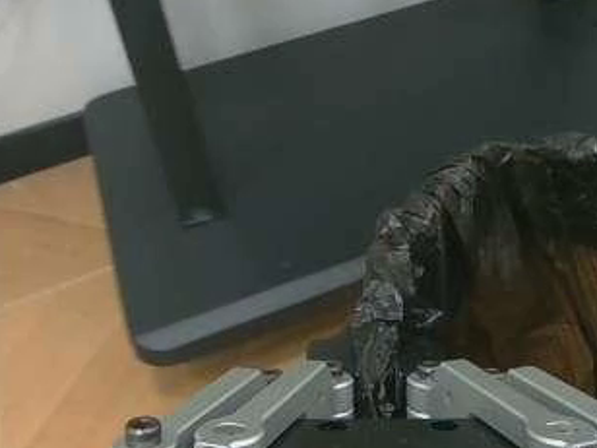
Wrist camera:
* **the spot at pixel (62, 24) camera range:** 88.3 centimeters
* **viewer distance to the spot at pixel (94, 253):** 83.7 centimeters
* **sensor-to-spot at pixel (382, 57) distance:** 89.4 centimeters
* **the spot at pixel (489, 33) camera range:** 89.5 centimeters
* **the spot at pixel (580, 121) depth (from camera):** 73.2 centimeters
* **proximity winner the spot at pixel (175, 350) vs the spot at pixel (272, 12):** the spot at pixel (175, 350)
